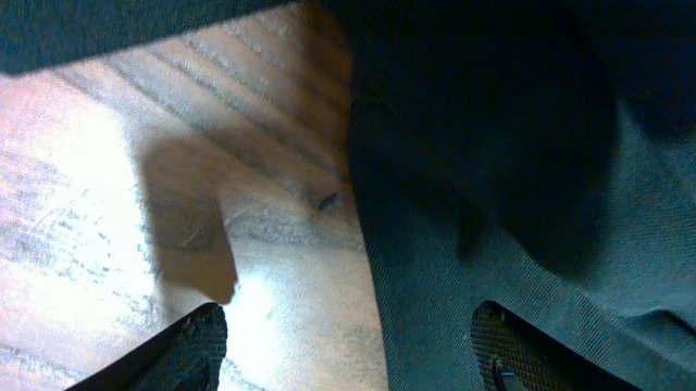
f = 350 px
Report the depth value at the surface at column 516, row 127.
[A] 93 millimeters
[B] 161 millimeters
A
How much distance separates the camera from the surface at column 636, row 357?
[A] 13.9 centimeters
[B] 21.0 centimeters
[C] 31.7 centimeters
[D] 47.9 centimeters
A
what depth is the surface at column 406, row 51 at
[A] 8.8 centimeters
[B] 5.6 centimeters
A
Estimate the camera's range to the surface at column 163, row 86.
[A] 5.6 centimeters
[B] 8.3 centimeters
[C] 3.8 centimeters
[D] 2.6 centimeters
B
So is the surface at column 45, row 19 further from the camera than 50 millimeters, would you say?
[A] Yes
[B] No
A
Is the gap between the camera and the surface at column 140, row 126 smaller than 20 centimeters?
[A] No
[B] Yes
B
